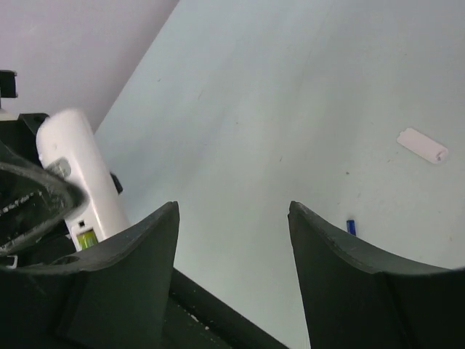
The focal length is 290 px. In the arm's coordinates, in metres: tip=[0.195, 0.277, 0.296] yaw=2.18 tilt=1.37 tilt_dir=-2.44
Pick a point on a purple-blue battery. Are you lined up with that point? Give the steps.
Purple-blue battery: at (351, 223)
Spot straight below the gripper: (325, 274)
Error right in the image ~ 0.044 m
Error up in the image ~ 0.061 m
Image right, in the arm's axes = (cos(yaw), sin(yaw)) = (cos(2.18), sin(2.18)) = (-0.572, 0.820)
Image up, in the arm's axes = (-sin(yaw), cos(yaw)) = (-0.820, -0.572)
Move = error right * image right + error up * image up = 0.044 * (-0.572, 0.820) + 0.061 * (-0.820, -0.572) = (-0.075, 0.001) m
Goal = tip + move = (0.195, 0.277) + (-0.075, 0.001) = (0.120, 0.278) m
Length of the move = sqrt((-0.075)**2 + 0.001**2) = 0.075 m
Lined up (within 0.02 m)? 0.075 >= 0.02, so no
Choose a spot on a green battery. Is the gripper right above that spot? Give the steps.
Green battery: at (88, 238)
Spot straight below the gripper: (325, 274)
Error right in the image ~ -0.095 m
Error up in the image ~ -0.007 m, after correcting for the viewing angle (in raw pixels, the point is above the landing spot)
Image right, in the arm's axes = (cos(yaw), sin(yaw)) = (cos(2.18), sin(2.18)) = (-0.572, 0.820)
Image up, in the arm's axes = (-sin(yaw), cos(yaw)) = (-0.820, -0.572)
Move = error right * image right + error up * image up = -0.095 * (-0.572, 0.820) + (-0.007) * (-0.820, -0.572) = (0.060, -0.074) m
Goal = tip + move = (0.195, 0.277) + (0.060, -0.074) = (0.255, 0.203) m
Length of the move = sqrt(0.060**2 + (-0.074)**2) = 0.095 m
Lined up (within 0.02 m)? 0.095 >= 0.02, so no
